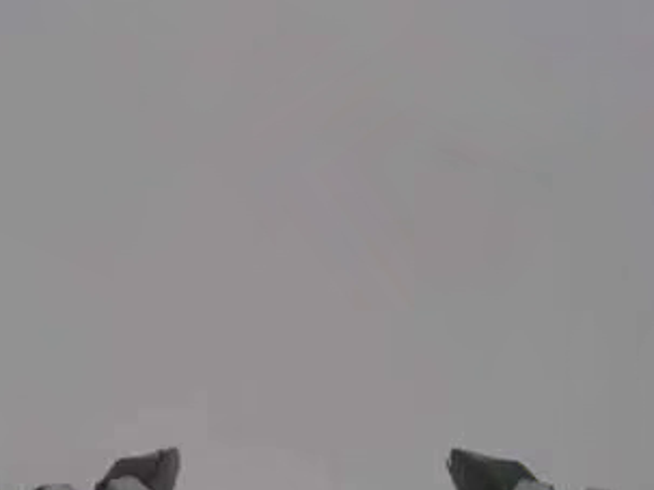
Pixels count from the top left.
Tell me if the spot at (316, 195) is beyond 260 mm from the camera.
Yes
From this vantage point, how far off is the spot at (270, 486) in mm?
472 mm
Give me the direct distance from the spot at (411, 29) to the spot at (270, 486). [mm]
305 mm
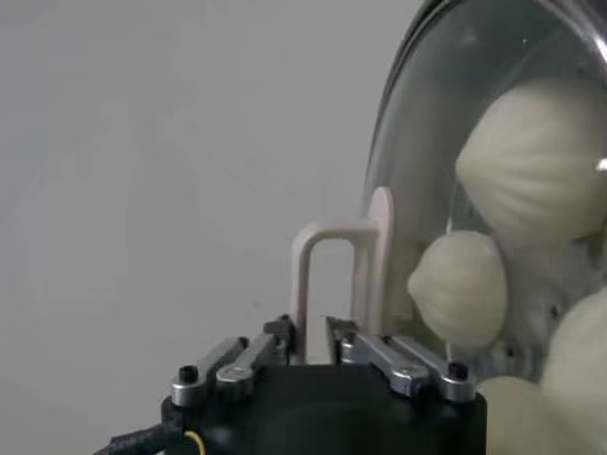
Tell me if the baozi at (539, 155) is beyond 95 mm from the camera.
Yes
From this vantage point, how far off is the spot at (116, 153) in mm?
503 mm
Give me the direct distance from the spot at (116, 153) to the spot at (6, 36). [mm]
201 mm
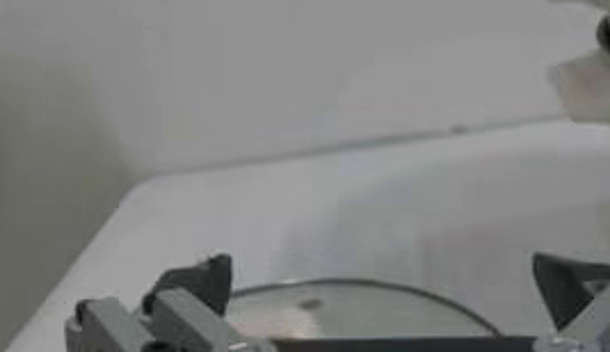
Tell me if the spot at (211, 202) is beyond 300 mm from the camera.
Yes
From this vantage point, how far off is the spot at (444, 209) in mm?
572 mm
Give me the direct distance from the spot at (7, 158) to the spot at (444, 209). [mm]
453 mm
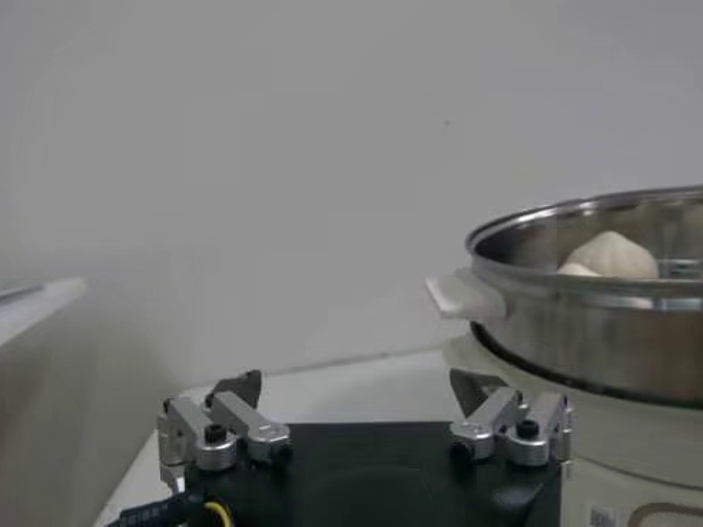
Tell me if the spot at (424, 397) is beyond 830 mm from the camera.
No
From this vantage point, how far off is the steamer at (629, 322) in mm?
258 mm
Give me the direct distance from the spot at (424, 397) to the steamer at (629, 322). [mm]
360 mm
